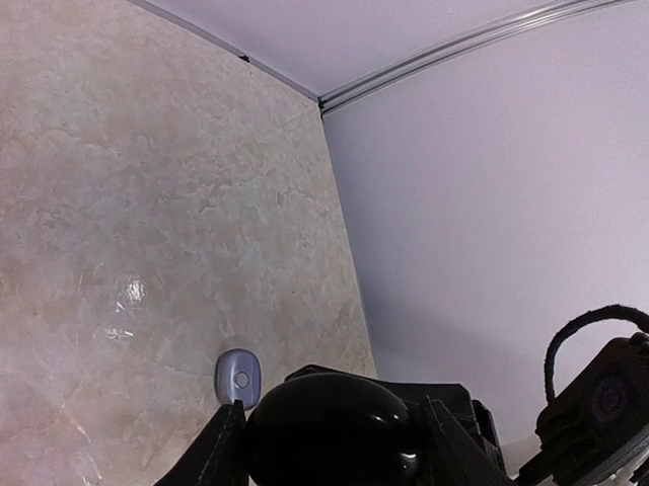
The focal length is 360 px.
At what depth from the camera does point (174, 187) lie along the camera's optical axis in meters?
0.346

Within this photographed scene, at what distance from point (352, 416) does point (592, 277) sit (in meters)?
0.598

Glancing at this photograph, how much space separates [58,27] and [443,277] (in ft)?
2.212

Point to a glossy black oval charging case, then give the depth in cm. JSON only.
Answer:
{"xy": [335, 426], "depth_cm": 7.5}

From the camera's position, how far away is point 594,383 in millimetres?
89

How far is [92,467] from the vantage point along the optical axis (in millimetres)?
193

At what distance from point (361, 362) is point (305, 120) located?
43.5 cm

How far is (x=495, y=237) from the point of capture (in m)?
0.576

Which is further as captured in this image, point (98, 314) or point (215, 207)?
point (215, 207)

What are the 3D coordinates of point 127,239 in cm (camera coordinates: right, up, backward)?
(-17.5, 0.4, -28.4)

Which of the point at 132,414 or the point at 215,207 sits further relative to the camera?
the point at 215,207

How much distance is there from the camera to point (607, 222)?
46.9cm

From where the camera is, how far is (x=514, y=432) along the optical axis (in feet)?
1.735

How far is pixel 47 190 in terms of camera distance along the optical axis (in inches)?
8.87

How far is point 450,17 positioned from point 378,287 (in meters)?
0.530

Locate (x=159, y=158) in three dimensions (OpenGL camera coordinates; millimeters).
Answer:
(-171, 88, -336)

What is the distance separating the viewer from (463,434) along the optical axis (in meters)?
0.069

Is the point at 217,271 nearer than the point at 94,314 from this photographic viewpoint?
No
